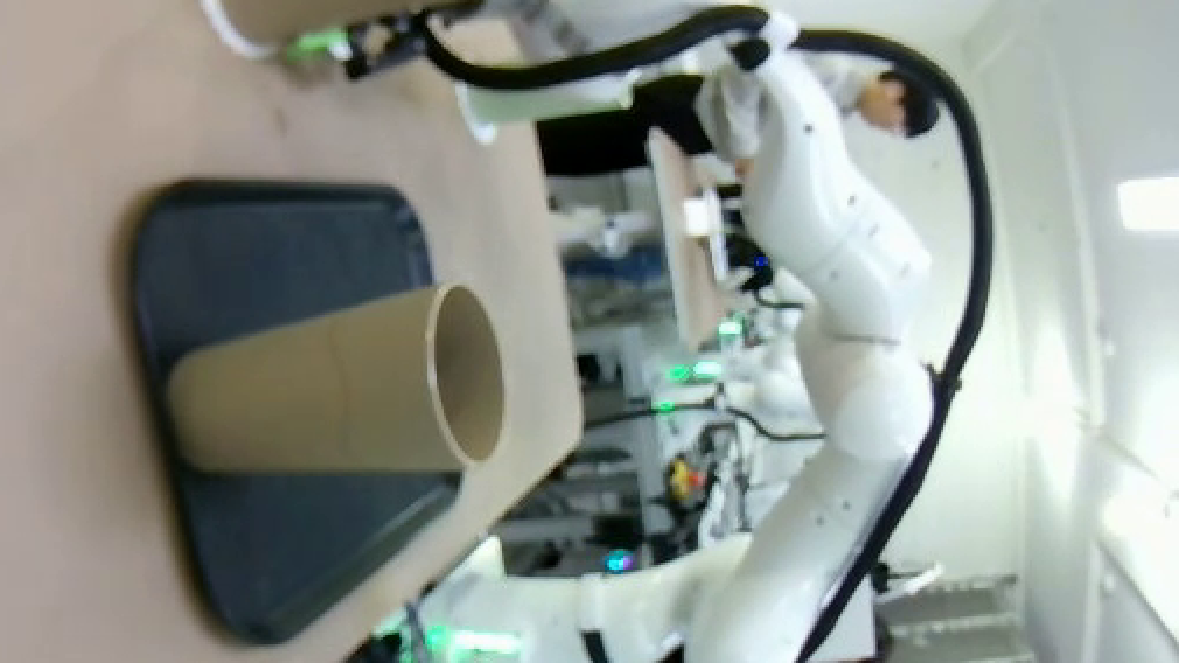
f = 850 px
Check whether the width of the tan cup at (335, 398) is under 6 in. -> Yep
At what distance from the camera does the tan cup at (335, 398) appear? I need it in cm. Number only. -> 36.5
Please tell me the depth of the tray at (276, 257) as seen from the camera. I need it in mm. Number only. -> 517
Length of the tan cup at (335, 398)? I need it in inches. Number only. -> 6.7
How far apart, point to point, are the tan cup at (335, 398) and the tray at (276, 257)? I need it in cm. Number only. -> 19.0
